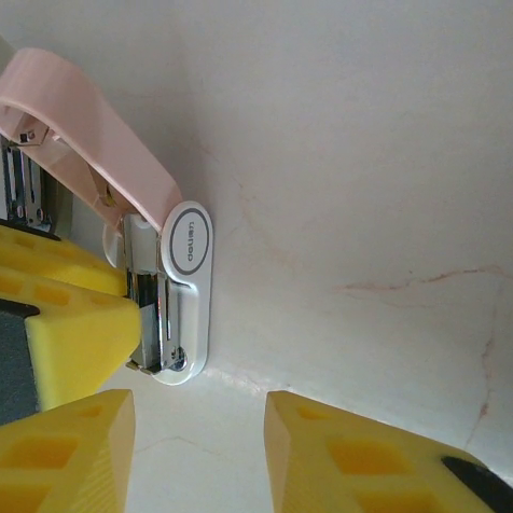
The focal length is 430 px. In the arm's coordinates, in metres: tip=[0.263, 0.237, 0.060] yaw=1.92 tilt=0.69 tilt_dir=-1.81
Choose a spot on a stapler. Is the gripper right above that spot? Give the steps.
Stapler: pixel (189, 291)
Spot straight below the gripper: (285, 352)
Gap right in the image: about -0.028 m
Gap up in the image: about 0.019 m
Image right, in the arm's axes = (cos(yaw), sin(yaw)) = (cos(1.92), sin(1.92)) = (-0.342, 0.940)
Image up, in the arm's axes = (-sin(yaw), cos(yaw)) = (-0.940, -0.342)
Move = gap right * image right + gap up * image up = -0.028 * (-0.342, 0.940) + 0.019 * (-0.940, -0.342) = (-0.008, -0.033) m
Goal = tip + move = (0.263, 0.237) + (-0.008, -0.033) = (0.255, 0.204) m
Length of the move = sqrt((-0.008)^2 + (-0.033)^2) = 0.034 m
Lined up (within 0.02 m)? 0.034 >= 0.02, so no
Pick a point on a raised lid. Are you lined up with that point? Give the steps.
Raised lid: pixel (83, 129)
Spot straight below the gripper: (285, 352)
Gap right in the image: about -0.031 m
Gap up in the image: about 0.063 m
Image right, in the arm's axes = (cos(yaw), sin(yaw)) = (cos(1.92), sin(1.92)) = (-0.342, 0.940)
Image up, in the arm's axes = (-sin(yaw), cos(yaw)) = (-0.940, -0.342)
Move = gap right * image right + gap up * image up = -0.031 * (-0.342, 0.940) + 0.063 * (-0.940, -0.342) = (-0.049, -0.051) m
Goal = tip + move = (0.263, 0.237) + (-0.049, -0.051) = (0.214, 0.186) m
Length of the move = sqrt((-0.049)^2 + (-0.051)^2) = 0.071 m
Lined up (within 0.02 m)? 0.071 >= 0.02, so no
